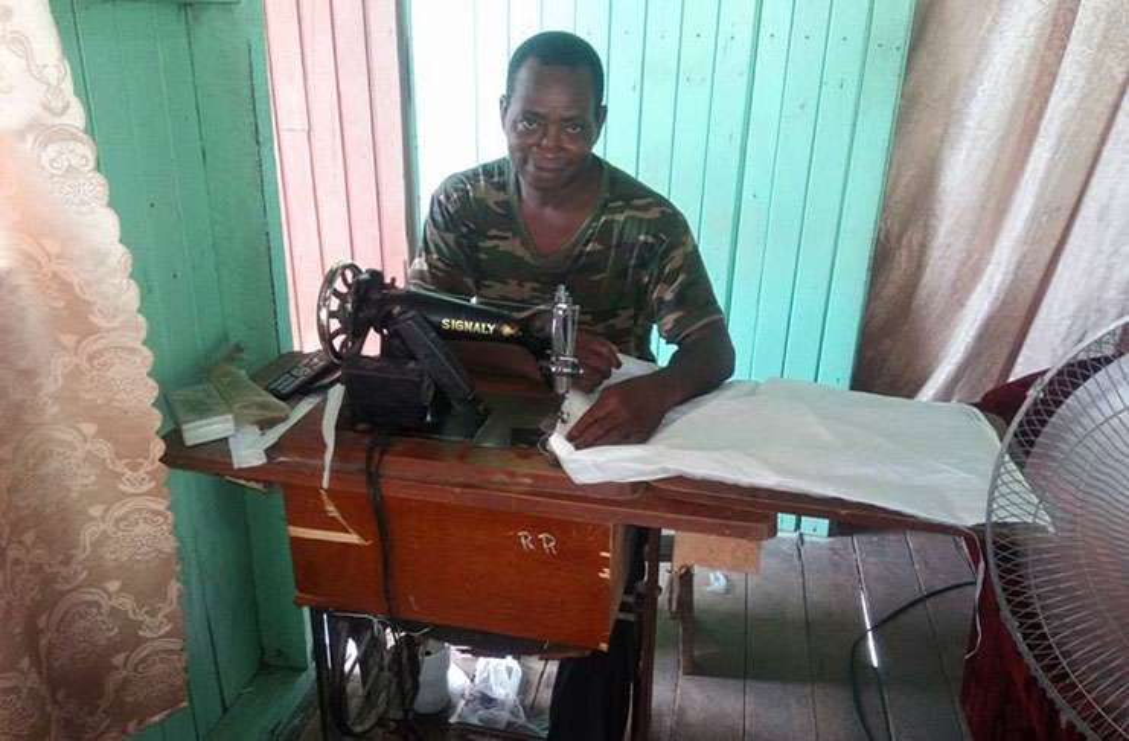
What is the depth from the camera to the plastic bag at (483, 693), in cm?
200.4
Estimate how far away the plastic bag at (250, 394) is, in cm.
136.7
